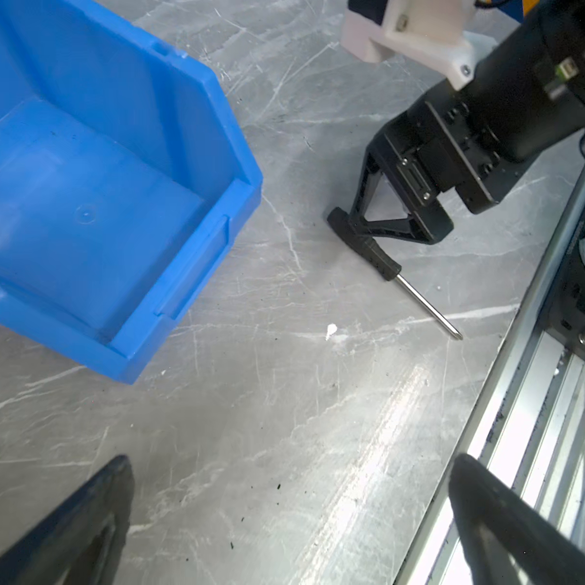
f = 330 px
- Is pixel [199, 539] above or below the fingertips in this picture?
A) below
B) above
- A) below
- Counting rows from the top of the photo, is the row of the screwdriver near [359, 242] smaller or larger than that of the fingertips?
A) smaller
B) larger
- A) smaller
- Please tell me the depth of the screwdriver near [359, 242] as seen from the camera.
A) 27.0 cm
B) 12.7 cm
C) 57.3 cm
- A) 27.0 cm
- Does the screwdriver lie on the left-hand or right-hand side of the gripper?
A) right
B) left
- A) right
